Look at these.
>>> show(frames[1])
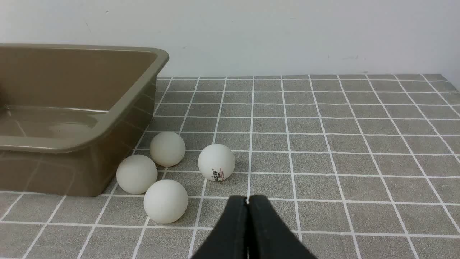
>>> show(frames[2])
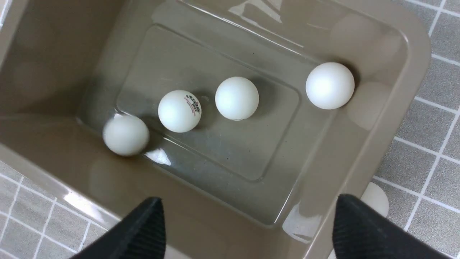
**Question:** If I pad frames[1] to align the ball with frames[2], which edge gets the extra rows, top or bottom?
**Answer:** Bottom

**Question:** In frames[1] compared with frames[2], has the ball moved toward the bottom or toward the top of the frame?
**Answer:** Toward the bottom

